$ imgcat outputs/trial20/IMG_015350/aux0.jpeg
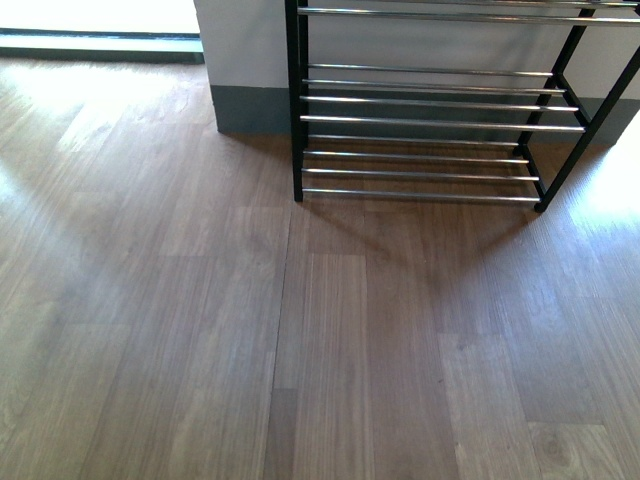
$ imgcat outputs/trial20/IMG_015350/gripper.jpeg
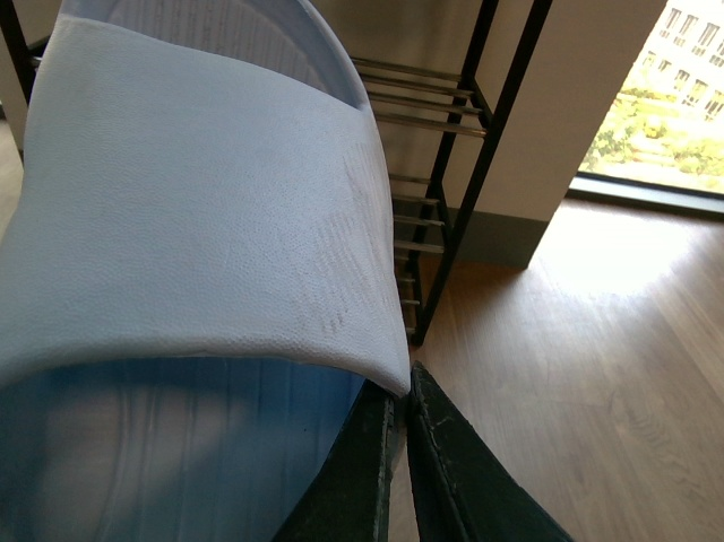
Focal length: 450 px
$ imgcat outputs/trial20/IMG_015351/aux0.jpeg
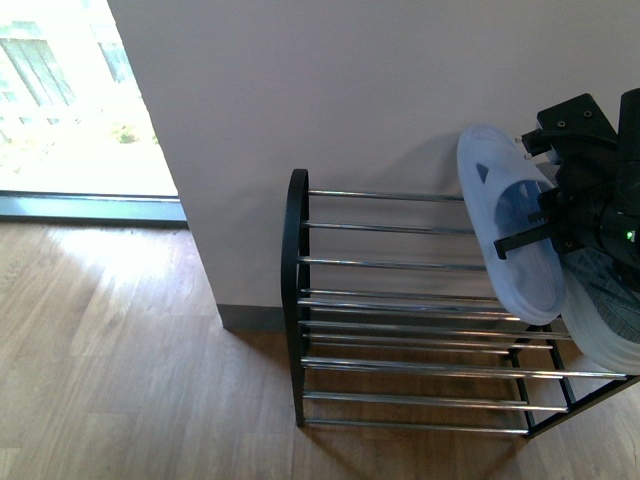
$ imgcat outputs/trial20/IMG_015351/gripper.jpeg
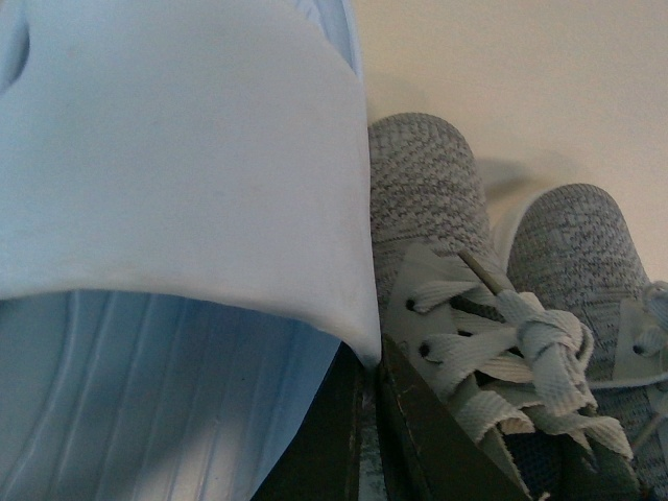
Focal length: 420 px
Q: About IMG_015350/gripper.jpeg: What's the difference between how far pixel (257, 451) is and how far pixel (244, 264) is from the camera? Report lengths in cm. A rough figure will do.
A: 4cm.
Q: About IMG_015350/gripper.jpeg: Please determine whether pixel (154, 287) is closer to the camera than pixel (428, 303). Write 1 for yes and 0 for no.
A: 1
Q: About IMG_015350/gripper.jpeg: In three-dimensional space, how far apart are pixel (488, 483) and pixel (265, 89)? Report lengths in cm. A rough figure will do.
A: 9cm.
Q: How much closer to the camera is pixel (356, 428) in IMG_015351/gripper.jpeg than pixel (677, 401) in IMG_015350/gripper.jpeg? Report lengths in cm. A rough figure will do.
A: 64cm.
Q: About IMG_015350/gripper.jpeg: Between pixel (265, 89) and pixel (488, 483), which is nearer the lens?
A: Pixel (488, 483).
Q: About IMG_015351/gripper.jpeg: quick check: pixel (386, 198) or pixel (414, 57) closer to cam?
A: Pixel (386, 198).
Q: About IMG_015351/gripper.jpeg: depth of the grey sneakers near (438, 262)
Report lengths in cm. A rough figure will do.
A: 13cm.
